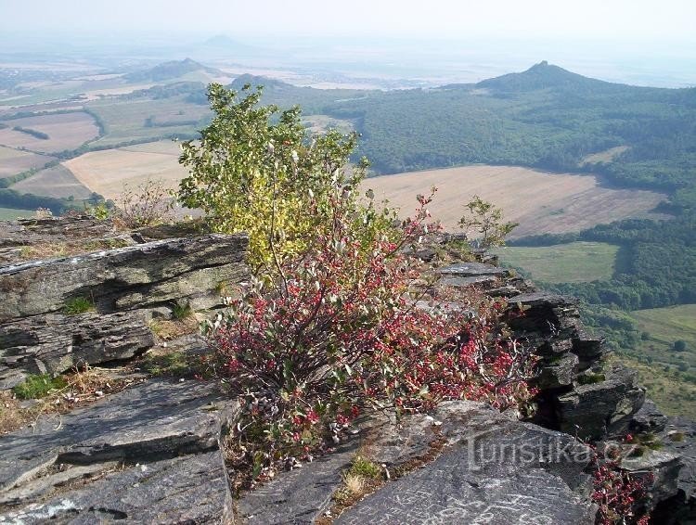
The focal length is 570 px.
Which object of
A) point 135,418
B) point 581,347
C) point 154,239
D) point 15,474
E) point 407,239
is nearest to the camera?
point 15,474

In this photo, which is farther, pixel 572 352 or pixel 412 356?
pixel 572 352

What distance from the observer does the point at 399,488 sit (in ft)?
31.8

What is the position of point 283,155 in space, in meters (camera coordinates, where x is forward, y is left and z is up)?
(18.77, 2.14, 3.56)

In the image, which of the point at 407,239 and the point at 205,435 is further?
the point at 407,239

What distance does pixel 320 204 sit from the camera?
1495cm

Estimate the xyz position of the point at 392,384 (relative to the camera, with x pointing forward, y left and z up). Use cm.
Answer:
(1121, -87, -242)

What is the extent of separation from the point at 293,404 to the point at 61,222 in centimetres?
1070

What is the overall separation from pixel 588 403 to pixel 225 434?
13.8m

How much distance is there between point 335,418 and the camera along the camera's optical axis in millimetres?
11188

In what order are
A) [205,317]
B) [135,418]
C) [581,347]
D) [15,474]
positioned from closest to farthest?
[15,474]
[135,418]
[205,317]
[581,347]

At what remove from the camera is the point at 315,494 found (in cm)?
941

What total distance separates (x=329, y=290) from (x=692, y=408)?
7116 cm

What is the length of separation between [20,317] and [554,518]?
36.6 ft

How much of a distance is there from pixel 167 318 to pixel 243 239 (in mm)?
2844

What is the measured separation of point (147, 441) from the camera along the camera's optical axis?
937cm

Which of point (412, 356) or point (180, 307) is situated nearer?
point (412, 356)

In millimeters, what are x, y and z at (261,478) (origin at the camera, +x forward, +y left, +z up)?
(9930, 1524, -3789)

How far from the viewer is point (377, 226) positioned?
19.7 metres

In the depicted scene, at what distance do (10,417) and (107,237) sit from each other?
671 cm

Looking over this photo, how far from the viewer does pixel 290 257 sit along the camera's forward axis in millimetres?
14836

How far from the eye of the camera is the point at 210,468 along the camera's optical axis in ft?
30.1

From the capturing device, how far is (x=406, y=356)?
12039 millimetres
